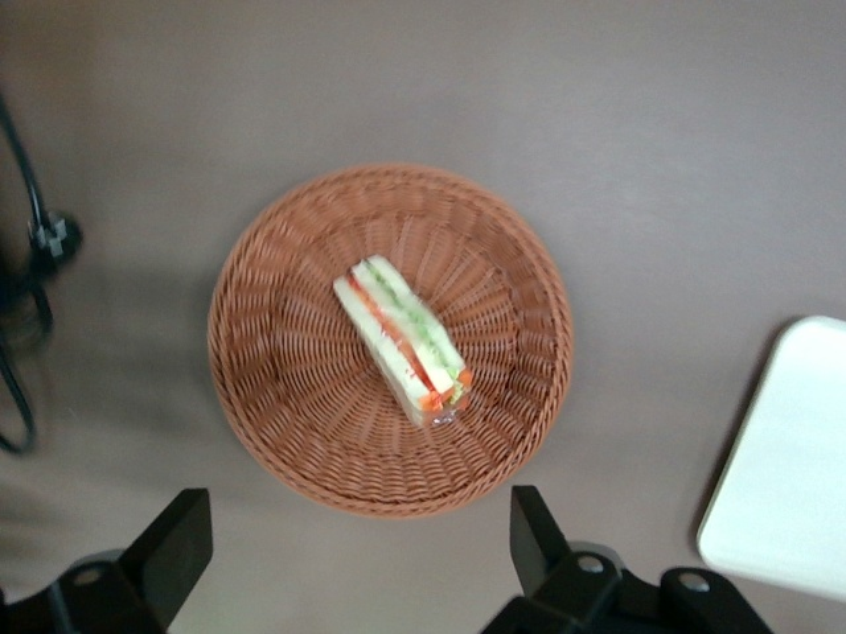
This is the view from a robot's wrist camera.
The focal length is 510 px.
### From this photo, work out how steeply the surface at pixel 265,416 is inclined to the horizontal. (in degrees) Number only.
59

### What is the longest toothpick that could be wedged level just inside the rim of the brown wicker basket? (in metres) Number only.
0.273

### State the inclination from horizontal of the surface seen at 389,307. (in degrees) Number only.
37

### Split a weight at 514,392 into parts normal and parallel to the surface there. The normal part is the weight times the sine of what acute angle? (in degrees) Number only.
33

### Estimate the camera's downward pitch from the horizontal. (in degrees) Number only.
79

